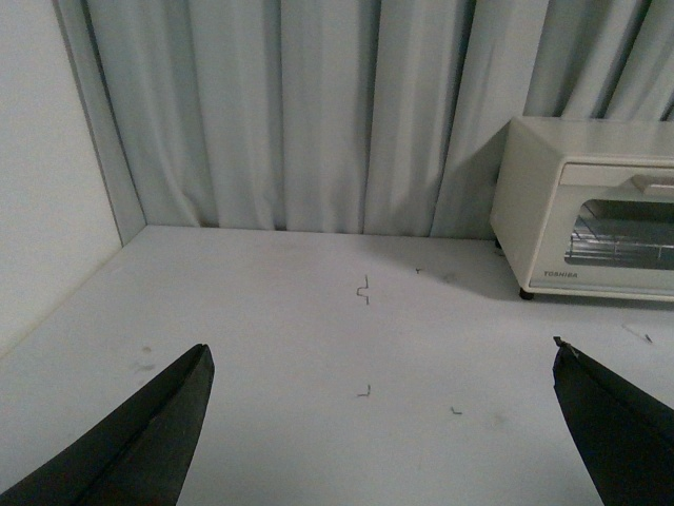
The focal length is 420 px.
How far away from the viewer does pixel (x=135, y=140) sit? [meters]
0.61 meters.
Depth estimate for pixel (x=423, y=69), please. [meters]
0.54 meters.
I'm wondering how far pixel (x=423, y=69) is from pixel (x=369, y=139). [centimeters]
12 centimeters.
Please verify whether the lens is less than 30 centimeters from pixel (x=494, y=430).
No.
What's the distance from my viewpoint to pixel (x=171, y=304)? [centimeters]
54 centimeters.
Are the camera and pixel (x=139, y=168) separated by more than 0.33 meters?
Yes.
